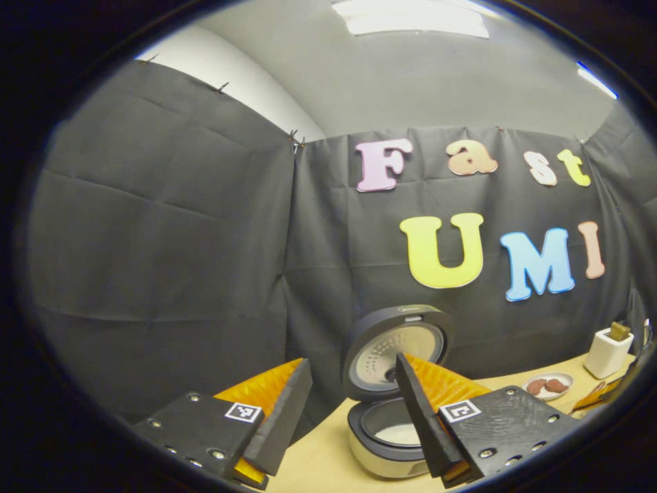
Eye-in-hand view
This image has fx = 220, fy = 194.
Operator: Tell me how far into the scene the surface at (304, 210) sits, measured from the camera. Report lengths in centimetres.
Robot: 108.6 centimetres
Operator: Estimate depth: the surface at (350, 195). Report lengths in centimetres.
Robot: 101.7 centimetres
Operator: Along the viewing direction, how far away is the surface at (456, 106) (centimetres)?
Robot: 168.0 centimetres
